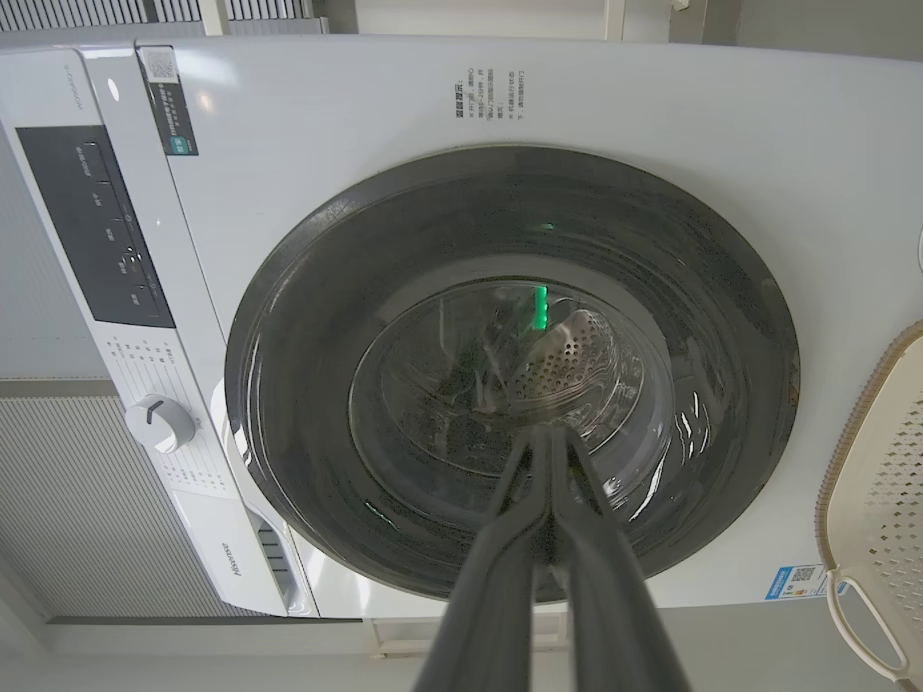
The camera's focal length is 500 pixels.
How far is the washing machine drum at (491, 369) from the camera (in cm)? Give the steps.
Real span ≈ 43.2 cm
Edges: (227, 399), (794, 335)
Span in the image = √((794 - 227)² + (399 - 335)²) = 571 px
Depth = focal length × real span / span in the image = 500 × 43.2 / 571 = 37.8 cm
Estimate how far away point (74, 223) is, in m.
0.342
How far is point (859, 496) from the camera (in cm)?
48.6
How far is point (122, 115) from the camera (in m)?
0.309
